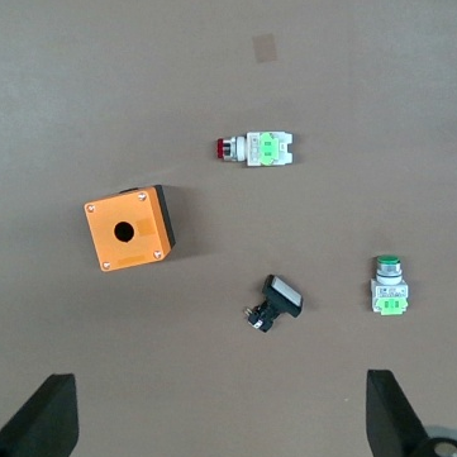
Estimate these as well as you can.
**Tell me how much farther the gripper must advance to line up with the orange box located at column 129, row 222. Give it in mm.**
About 353 mm.

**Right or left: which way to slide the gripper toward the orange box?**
Left.

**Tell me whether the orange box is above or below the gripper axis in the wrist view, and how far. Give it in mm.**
Approximately 3 mm up.

